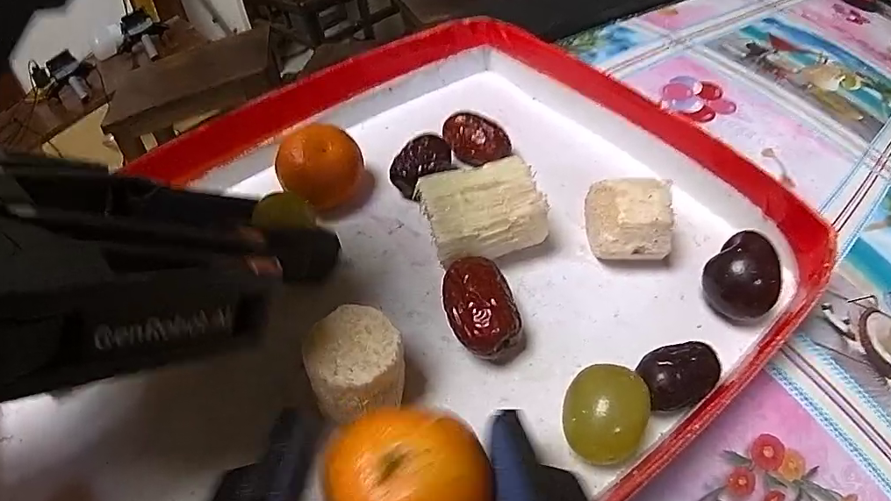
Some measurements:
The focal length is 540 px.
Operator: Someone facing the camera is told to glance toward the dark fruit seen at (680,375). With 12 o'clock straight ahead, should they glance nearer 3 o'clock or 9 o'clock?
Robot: 9 o'clock.
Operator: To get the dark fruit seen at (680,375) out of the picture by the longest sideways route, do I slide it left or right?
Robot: Left.
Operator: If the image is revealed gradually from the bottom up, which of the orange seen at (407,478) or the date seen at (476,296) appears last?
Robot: The date.
